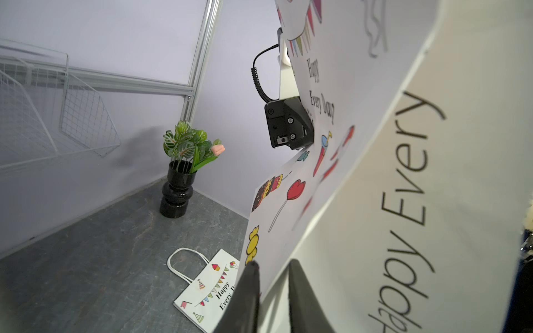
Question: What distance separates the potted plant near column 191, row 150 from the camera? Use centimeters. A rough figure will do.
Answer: It's 64 centimeters away.

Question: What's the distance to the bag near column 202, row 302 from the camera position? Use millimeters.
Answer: I'd estimate 480 millimeters.

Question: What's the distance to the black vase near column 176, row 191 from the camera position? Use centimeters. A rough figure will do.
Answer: That's 65 centimeters.

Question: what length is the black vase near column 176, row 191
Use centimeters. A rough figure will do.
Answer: My estimate is 20 centimeters.

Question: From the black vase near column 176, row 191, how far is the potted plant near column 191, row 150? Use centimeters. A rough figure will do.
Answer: 14 centimeters

